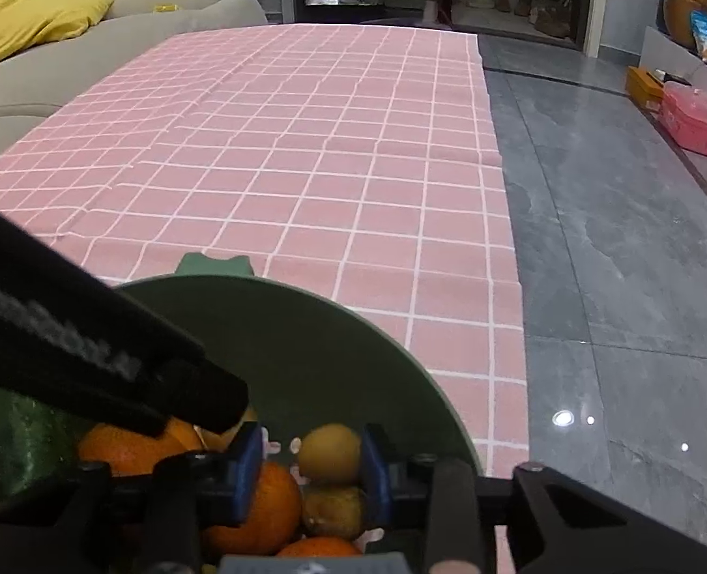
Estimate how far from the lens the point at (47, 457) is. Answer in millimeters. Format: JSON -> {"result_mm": 106}
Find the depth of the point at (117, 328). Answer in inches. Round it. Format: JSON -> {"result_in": 3}
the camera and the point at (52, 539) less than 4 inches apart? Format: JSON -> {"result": true}
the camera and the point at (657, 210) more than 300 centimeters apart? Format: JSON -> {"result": false}
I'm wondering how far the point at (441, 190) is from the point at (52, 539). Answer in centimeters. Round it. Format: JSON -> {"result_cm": 36}
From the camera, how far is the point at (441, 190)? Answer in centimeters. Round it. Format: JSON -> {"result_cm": 37}
